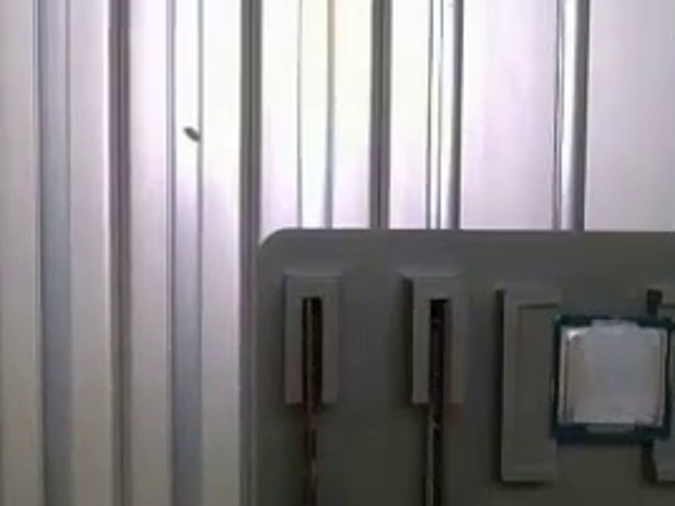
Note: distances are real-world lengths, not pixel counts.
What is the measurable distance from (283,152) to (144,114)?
0.043 meters

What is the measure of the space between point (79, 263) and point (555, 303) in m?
0.144

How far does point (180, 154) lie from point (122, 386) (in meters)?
0.073

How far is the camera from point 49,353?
0.305 meters

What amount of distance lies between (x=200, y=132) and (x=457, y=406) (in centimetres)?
11.4

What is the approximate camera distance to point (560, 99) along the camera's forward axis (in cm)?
31.0

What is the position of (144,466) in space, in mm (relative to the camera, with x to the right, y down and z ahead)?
(-60, 67, 306)

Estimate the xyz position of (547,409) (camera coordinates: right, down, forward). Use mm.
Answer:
(63, 47, 294)

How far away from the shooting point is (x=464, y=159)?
0.309m

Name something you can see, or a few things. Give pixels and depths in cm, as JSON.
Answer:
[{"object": "ram", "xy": [436, 464], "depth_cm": 29.6}]

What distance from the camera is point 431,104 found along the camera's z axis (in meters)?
0.309

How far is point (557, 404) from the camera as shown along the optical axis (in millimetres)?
292

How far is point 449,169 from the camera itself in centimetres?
30.9

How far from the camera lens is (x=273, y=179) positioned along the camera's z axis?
0.307 m

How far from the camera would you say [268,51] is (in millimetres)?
307
